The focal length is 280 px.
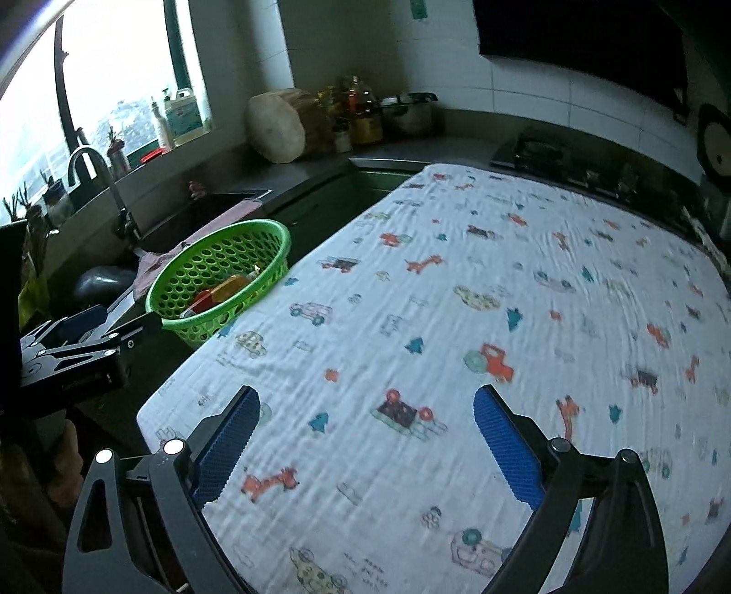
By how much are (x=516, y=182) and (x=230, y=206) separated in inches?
32.82

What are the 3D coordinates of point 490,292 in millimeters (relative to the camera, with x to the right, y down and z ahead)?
(136, -21, 283)

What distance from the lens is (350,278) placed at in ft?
1.094

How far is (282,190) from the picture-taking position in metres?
0.682

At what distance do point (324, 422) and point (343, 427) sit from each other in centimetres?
1.6

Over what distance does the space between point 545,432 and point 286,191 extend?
2.423 feet

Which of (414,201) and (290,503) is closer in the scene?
(290,503)

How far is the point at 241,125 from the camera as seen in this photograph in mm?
917

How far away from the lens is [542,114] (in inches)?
29.15

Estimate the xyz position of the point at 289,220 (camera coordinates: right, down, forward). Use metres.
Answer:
(-0.205, -0.249, 0.720)

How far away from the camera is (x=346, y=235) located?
1.351 feet

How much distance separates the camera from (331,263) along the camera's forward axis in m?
0.362

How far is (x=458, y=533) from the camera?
0.435ft

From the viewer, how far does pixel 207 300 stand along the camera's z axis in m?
0.397

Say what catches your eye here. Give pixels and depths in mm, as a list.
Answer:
- basket [201, 327]: 317 mm
- cloth [457, 296]: 285 mm

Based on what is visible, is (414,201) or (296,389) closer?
(296,389)

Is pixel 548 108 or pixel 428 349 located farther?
pixel 548 108

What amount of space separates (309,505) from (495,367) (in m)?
0.184
